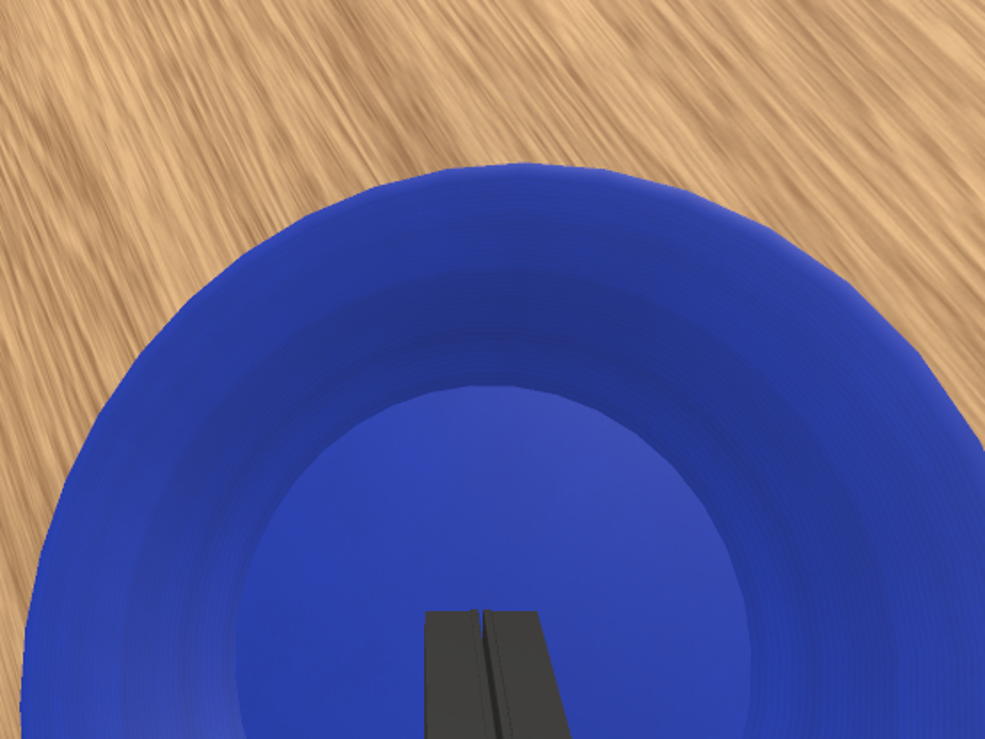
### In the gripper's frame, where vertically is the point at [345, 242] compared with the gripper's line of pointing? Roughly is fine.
It's 6 centimeters up.

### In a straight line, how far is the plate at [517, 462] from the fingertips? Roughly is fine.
5 centimeters.

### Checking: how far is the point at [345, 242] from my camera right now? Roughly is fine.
Roughly 18 centimeters from the viewpoint.

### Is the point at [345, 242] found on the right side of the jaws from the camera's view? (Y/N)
N

